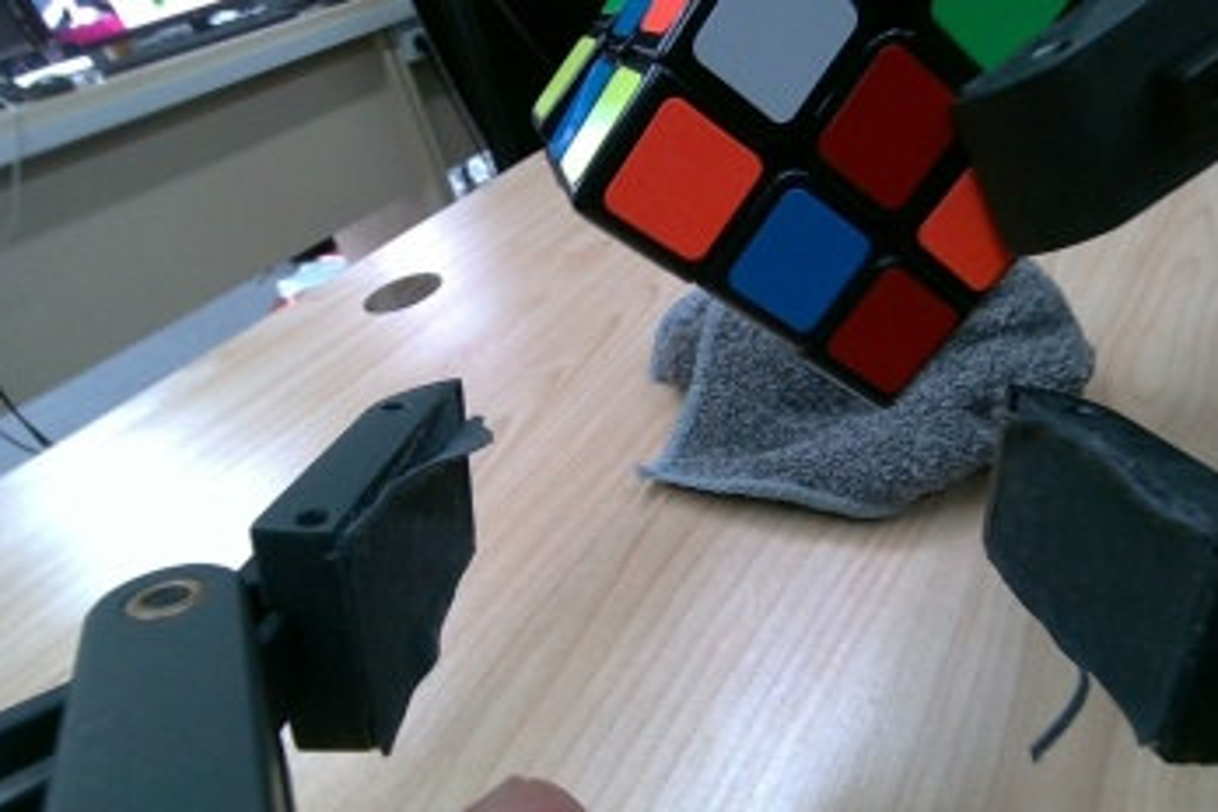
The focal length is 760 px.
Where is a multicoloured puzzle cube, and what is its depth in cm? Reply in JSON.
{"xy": [743, 120], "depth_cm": 9.2}
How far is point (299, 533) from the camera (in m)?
0.068
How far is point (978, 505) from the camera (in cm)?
22.8
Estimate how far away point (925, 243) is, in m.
0.101
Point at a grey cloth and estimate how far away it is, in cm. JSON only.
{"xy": [782, 439], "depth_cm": 25.2}
